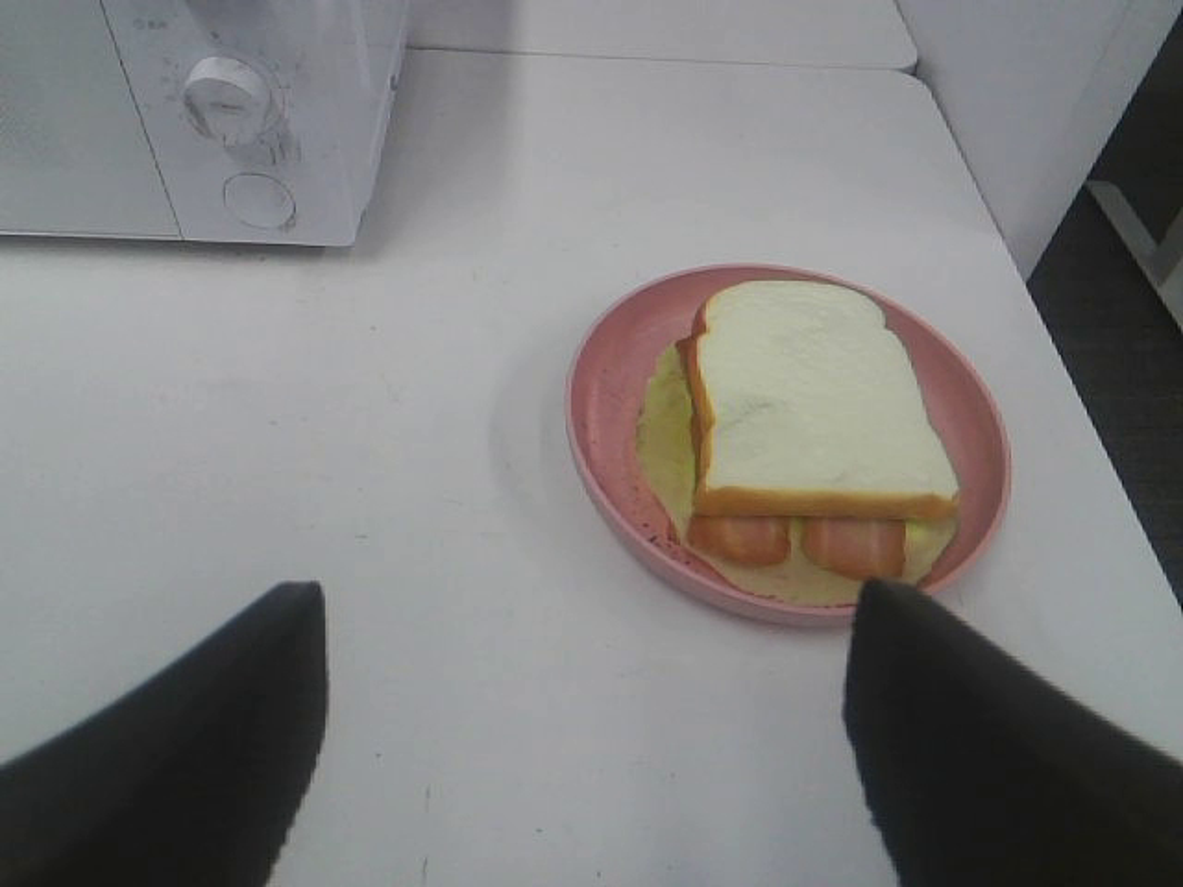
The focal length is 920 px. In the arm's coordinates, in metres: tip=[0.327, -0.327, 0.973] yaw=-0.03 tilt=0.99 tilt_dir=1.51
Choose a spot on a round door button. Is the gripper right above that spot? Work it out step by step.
Round door button: at (256, 198)
Spot straight below the gripper: below the picture
Offset right in the picture ~ -0.157 m
Offset up in the picture ~ 0.330 m
Picture right, in the arm's axes = (cos(yaw), sin(yaw)) = (cos(-0.03), sin(-0.03)) = (1.000, -0.030)
Picture up, in the arm's axes = (-sin(yaw), cos(yaw)) = (0.030, 1.000)
Move = offset right * picture right + offset up * picture up = -0.157 * (1.000, -0.030) + 0.330 * (0.030, 1.000) = (-0.147, 0.335) m
Goal = tip + move = (0.327, -0.327) + (-0.147, 0.335) = (0.180, 0.008) m
Length of the move = sqrt((-0.147)**2 + 0.335**2) = 0.366 m
Lined up (within 0.02 m)? 0.366 >= 0.02, so no
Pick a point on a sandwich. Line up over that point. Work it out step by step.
Sandwich: at (799, 470)
Spot straight below the gripper: below the picture
Offset right in the picture ~ 0.102 m
Offset up in the picture ~ 0.156 m
Picture right, in the arm's axes = (cos(yaw), sin(yaw)) = (cos(-0.03), sin(-0.03)) = (1.000, -0.030)
Picture up, in the arm's axes = (-sin(yaw), cos(yaw)) = (0.030, 1.000)
Move = offset right * picture right + offset up * picture up = 0.102 * (1.000, -0.030) + 0.156 * (0.030, 1.000) = (0.107, 0.153) m
Goal = tip + move = (0.327, -0.327) + (0.107, 0.153) = (0.434, -0.174) m
Length of the move = sqrt(0.107**2 + 0.153**2) = 0.187 m
Lined up to begin with (within 0.02 m)? 0.187 >= 0.02, so no
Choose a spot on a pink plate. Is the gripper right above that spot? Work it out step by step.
Pink plate: at (625, 340)
Spot straight below the gripper: below the picture
Offset right in the picture ~ 0.038 m
Offset up in the picture ~ 0.259 m
Picture right, in the arm's axes = (cos(yaw), sin(yaw)) = (cos(-0.03), sin(-0.03)) = (1.000, -0.030)
Picture up, in the arm's axes = (-sin(yaw), cos(yaw)) = (0.030, 1.000)
Move = offset right * picture right + offset up * picture up = 0.038 * (1.000, -0.030) + 0.259 * (0.030, 1.000) = (0.046, 0.258) m
Goal = tip + move = (0.327, -0.327) + (0.046, 0.258) = (0.373, -0.069) m
Length of the move = sqrt(0.046**2 + 0.258**2) = 0.262 m
Lined up (within 0.02 m)? 0.262 >= 0.02, so no
